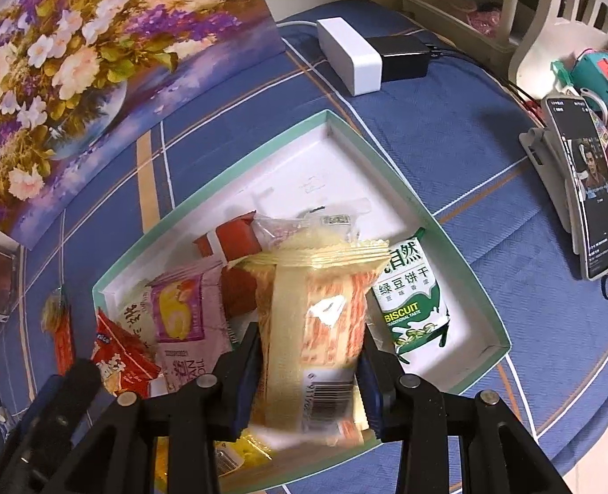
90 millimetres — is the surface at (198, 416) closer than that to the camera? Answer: Yes.
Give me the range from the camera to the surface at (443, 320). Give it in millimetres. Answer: Approximately 151 millimetres.
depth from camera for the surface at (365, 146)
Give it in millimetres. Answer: Approximately 198 millimetres.
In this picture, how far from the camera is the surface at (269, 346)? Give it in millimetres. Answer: Approximately 92 millimetres.
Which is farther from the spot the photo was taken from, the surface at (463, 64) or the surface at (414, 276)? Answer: The surface at (463, 64).
